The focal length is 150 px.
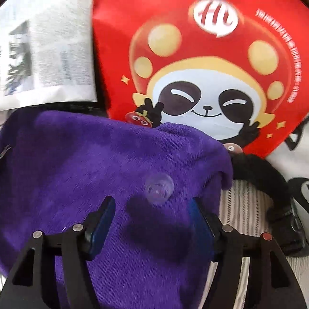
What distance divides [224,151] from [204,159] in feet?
0.07

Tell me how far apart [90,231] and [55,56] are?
0.541ft

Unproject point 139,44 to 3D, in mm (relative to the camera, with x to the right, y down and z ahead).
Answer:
(-12, -91, 96)

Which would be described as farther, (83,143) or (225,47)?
(83,143)

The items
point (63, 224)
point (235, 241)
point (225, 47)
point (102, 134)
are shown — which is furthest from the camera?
point (102, 134)

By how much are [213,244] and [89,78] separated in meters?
0.17

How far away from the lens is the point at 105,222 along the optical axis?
8.6cm

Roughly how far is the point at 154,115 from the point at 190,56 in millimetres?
73

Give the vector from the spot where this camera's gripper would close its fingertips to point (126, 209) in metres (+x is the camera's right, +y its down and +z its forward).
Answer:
(-0.026, 0.011, 0.007)

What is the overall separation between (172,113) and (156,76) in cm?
4.1

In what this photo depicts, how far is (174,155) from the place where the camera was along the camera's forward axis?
148 millimetres

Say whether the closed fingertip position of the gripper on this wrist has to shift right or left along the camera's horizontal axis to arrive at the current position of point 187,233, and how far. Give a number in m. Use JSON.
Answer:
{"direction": "right", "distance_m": 0.033}

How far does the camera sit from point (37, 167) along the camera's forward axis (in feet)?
0.49

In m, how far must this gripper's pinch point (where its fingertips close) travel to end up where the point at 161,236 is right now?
0.04

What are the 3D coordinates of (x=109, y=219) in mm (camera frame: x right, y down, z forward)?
(-32, 47, 95)

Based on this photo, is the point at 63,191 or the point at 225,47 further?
the point at 63,191

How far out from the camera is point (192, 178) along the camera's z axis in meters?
0.15

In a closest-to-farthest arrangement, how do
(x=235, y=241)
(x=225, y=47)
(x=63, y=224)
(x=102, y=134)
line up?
(x=235, y=241), (x=225, y=47), (x=63, y=224), (x=102, y=134)

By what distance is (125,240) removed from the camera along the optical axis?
118 millimetres

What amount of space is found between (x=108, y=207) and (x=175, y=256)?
81 millimetres

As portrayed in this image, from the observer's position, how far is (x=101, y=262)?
0.340ft

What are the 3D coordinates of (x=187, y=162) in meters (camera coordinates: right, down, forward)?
(0.033, 0.008, 0.146)

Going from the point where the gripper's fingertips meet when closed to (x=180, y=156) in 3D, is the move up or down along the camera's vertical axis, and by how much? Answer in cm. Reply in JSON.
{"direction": "up", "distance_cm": 4.1}

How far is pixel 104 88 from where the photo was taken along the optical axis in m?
0.14

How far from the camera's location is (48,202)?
0.419 feet

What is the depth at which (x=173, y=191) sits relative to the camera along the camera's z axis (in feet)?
0.48

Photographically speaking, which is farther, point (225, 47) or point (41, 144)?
point (41, 144)
